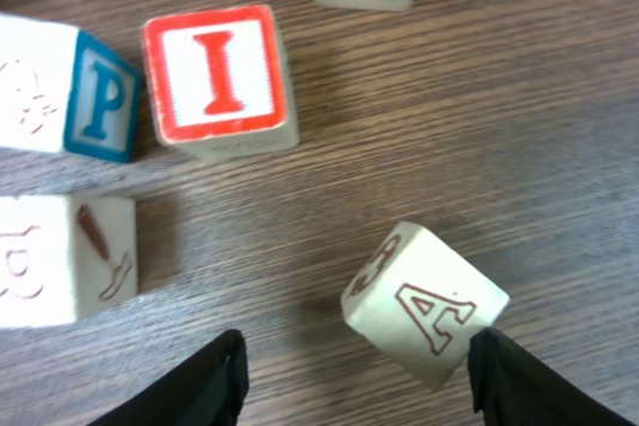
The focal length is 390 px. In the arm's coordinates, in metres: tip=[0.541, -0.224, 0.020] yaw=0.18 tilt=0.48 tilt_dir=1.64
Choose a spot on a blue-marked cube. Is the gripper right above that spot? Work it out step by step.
Blue-marked cube: pixel (62, 84)
Going straight down, the gripper lands at: (360, 349)
Error right in the picture ~ -0.072 m
Error up in the picture ~ 0.064 m
Picture right, in the arm's axes = (cos(yaw), sin(yaw)) = (cos(0.18), sin(0.18)) = (0.984, 0.179)
Picture up, in the arm's axes = (-sin(yaw), cos(yaw)) = (-0.179, 0.984)
Move = error right * picture right + error up * picture up = -0.072 * (0.984, 0.179) + 0.064 * (-0.179, 0.984) = (-0.082, 0.050) m
Target = tip + move = (0.541, -0.224) + (-0.082, 0.050) = (0.459, -0.174) m
Distance to move = sqrt((-0.082)**2 + 0.050**2) = 0.096 m
Lined up (within 0.02 m)? 0.096 >= 0.02, so no
